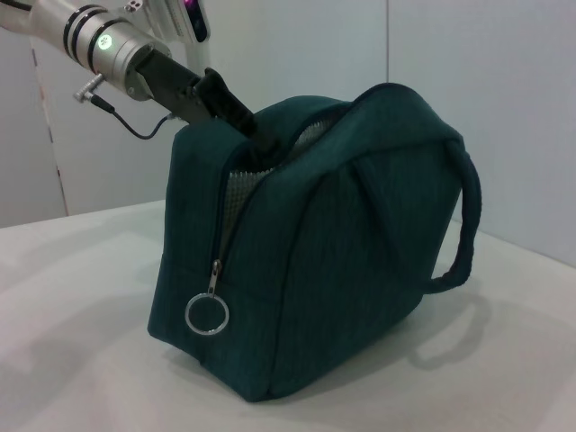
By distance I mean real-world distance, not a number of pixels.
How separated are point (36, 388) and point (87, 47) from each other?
1.001 ft

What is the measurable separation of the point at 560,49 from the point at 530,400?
0.338m

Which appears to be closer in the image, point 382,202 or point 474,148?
point 382,202

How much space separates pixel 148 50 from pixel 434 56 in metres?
0.353

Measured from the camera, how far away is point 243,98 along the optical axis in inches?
47.04

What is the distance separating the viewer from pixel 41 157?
148.1 cm

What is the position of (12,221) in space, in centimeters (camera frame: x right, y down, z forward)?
(-77.6, 1.0, 151.6)

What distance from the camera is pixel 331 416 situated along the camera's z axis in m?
0.376

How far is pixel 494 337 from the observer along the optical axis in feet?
1.504

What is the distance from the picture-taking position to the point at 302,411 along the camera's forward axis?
382 mm

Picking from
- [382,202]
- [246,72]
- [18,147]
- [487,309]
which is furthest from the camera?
[18,147]

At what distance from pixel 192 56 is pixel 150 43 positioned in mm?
942

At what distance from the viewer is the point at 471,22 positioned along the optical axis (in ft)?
2.019

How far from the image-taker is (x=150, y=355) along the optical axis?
45.3 cm

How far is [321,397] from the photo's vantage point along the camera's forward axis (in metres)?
0.395

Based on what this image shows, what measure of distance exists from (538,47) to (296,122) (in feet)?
0.915

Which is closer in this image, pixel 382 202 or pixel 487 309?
pixel 382 202

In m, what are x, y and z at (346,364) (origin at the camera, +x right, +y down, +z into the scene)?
(0.042, 0.115, 0.432)

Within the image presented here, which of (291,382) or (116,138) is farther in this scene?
(116,138)

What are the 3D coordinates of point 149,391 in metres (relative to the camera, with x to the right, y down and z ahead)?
(-0.107, 0.129, 0.408)

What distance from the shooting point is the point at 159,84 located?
50.2cm

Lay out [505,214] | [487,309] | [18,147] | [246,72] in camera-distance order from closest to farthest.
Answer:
[487,309] → [505,214] → [246,72] → [18,147]

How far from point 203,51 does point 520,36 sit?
0.942m
